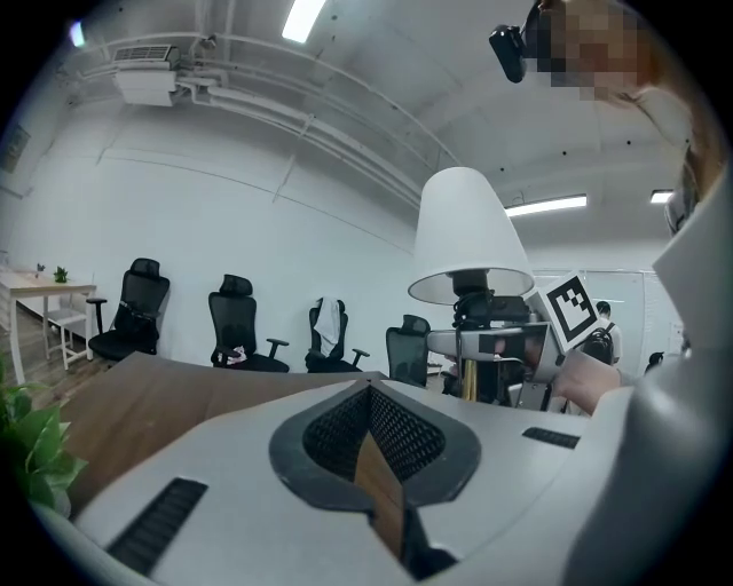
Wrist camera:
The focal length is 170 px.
[request] What's the depth of the spot at (x=376, y=327) in this frame? Tell me briefly.
[reply] The spot at (x=376, y=327) sits 239 cm from the camera.
[request] In three-dimensional space, how far apart are the spot at (x=331, y=350) and the spot at (x=280, y=200)? Answer in a sentence.
[reply] The distance of the spot at (x=331, y=350) from the spot at (x=280, y=200) is about 181 cm.
[request] Which is closest to the camera between the spot at (x=253, y=275) and the spot at (x=511, y=362)? Answer in a sentence.
[reply] In this photo, of the spot at (x=253, y=275) and the spot at (x=511, y=362), the one closer to the camera is the spot at (x=511, y=362).
[request] What is the true 3D distance from the spot at (x=253, y=363) to the spot at (x=253, y=275)? Answer in a sentence.
[reply] The vector from the spot at (x=253, y=363) to the spot at (x=253, y=275) has a length of 88 cm.
[request] Compute the depth of the spot at (x=501, y=172) in camera coordinates. Answer in a sentence.
[reply] The range from the camera to the spot at (x=501, y=172) is 206 cm.
[request] farther from camera: the spot at (x=280, y=200) or the spot at (x=253, y=363)? Answer in a sentence.
[reply] When the spot at (x=280, y=200) and the spot at (x=253, y=363) are compared by camera distance, the farther is the spot at (x=280, y=200).
[request] I'd like the distance from the camera to the spot at (x=331, y=350). Answer in a sentence.
[reply] From where the picture was taken, the spot at (x=331, y=350) is about 190 cm away.
[request] Next, the distance between the spot at (x=376, y=327) and the spot at (x=501, y=172). Answer in a sentence.
[reply] The segment joining the spot at (x=376, y=327) and the spot at (x=501, y=172) has a length of 325 cm.
